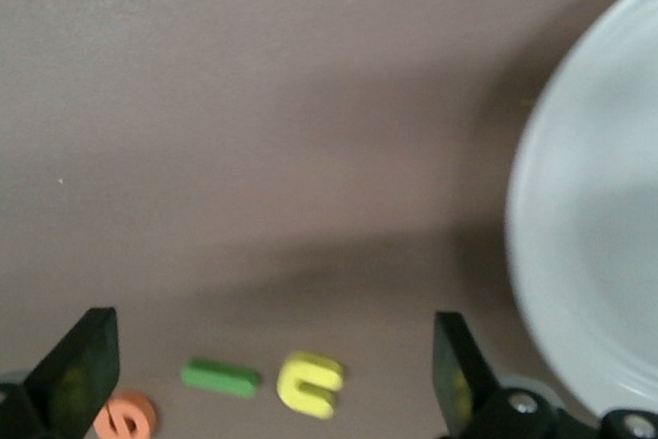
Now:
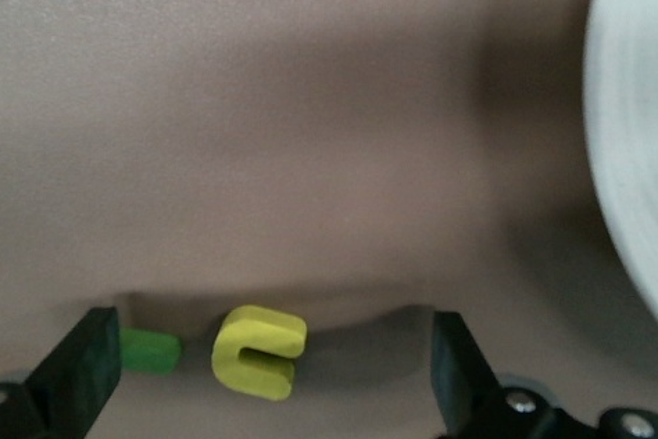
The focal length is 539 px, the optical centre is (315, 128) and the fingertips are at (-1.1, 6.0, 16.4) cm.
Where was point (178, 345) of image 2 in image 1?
[255, 377]
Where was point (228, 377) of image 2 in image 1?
[290, 401]
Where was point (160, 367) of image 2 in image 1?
[243, 392]
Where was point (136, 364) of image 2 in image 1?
[226, 389]
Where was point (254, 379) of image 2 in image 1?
[308, 404]
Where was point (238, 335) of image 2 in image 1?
[294, 371]
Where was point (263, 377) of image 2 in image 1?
[314, 402]
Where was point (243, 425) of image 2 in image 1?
[299, 435]
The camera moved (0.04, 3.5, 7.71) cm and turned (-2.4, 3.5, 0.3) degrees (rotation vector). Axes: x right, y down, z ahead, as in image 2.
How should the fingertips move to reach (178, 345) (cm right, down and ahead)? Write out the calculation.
Match in image 1: (255, 377)
Lens distortion: small
Without the rotation = (255, 377) rotated by (2.4, -3.5, -0.3) degrees = (224, 352)
Disparity in x = 224 − 178 = 46 px
Pixels from centre = 224 − 315 = -91 px
Depth = (focal length × move right − pixels from centre × move ahead) / disparity = (539 × 0.04 − (-91) × 7.71) / 46 = (21.56 − (-701.61)) / 46 = 723.17 / 46 = 15.7 cm
Right of the camera = (x − centre x) × depth / focal length = (178 − 315) × 15.7 / 539 = -4.0 cm
Down from the camera = (y − centre y) × depth / focal length = (345 − 128) × 15.7 / 539 = 6.3 cm
From the fingertips = (right, down, depth) − fingertips = (-4.0, 6.3, 15.7) − (-1.1, 6.0, 16.4) = (-2.9, 0.3, -0.7) cm
Between the fingers? maybe
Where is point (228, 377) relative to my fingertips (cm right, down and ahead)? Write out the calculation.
Match in image 1: (290, 401)
Lens distortion: small
Without the rotation = (290, 401) rotated by (2.4, -3.5, -0.3) degrees = (259, 375)
Disparity in x = 259 − 228 = 31 px
Pixels from centre = 259 − 315 = -56 px
Depth = (focal length × move right − pixels from centre × move ahead) / disparity = (539 × 0.04 − (-56) × 7.71) / 31 = (21.56 − (-431.76)) / 31 = 453.32 / 31 = 14.6 cm
Right of the camera = (x − centre x) × depth / focal length = (228 − 315) × 14.6 / 539 = -2.4 cm
Down from the camera = (y − centre y) × depth / focal length = (377 − 128) × 14.6 / 539 = 6.7 cm
From the fingertips = (right, down, depth) − fingertips = (-2.4, 6.7, 14.6) − (-1.1, 6.0, 16.4) = (-1.3, 0.7, -1.8) cm
Between the fingers? yes
